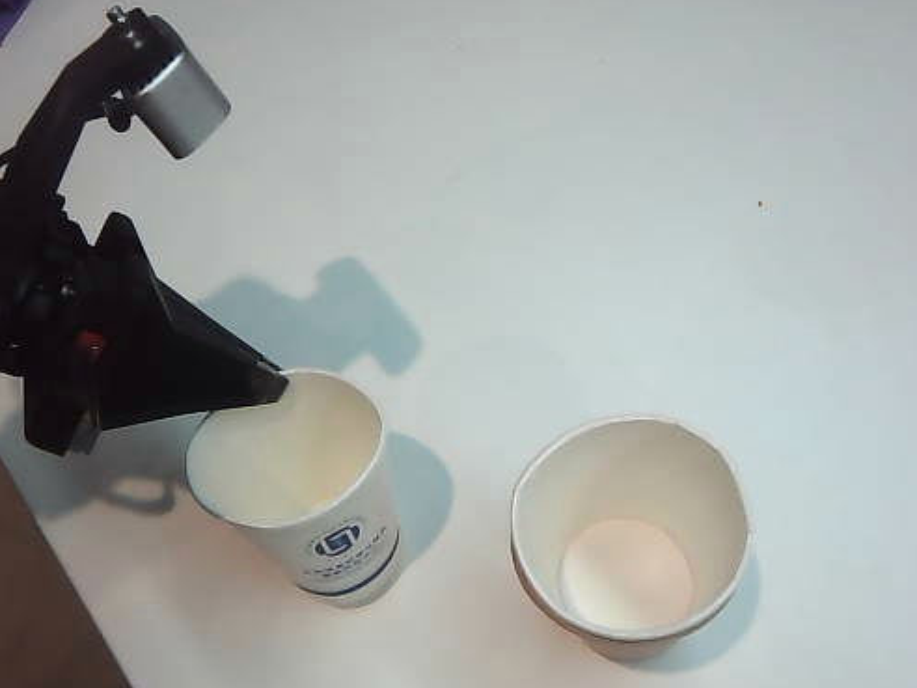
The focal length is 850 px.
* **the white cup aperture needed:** 88 millimeters
